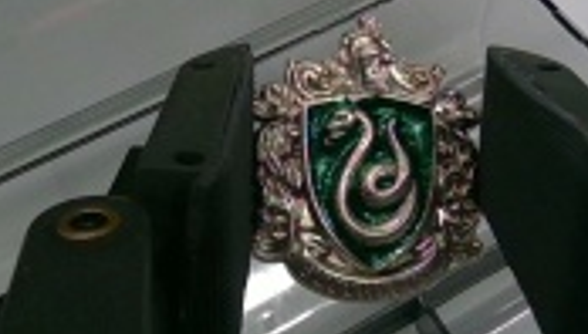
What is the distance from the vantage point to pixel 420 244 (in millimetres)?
94

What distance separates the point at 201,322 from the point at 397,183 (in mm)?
32

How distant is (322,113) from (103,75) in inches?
5.53

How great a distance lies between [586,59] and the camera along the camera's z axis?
16.4cm

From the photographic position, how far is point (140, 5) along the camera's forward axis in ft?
0.78

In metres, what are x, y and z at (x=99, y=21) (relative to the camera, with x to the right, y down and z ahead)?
(-0.063, -0.047, 0.237)

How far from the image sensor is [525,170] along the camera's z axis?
3.44 inches

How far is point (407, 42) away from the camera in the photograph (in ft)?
0.66

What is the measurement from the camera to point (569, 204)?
7.8cm

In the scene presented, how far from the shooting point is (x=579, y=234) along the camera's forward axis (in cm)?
7.6

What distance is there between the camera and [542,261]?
0.08m

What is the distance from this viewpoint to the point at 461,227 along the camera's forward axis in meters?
0.10

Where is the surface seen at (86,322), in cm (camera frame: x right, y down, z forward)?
(-1.6, 1.2, 5.8)

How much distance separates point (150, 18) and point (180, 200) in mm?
172

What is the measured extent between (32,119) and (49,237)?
16.1 cm

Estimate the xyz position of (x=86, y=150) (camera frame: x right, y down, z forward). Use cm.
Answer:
(-4.7, -0.4, 16.7)
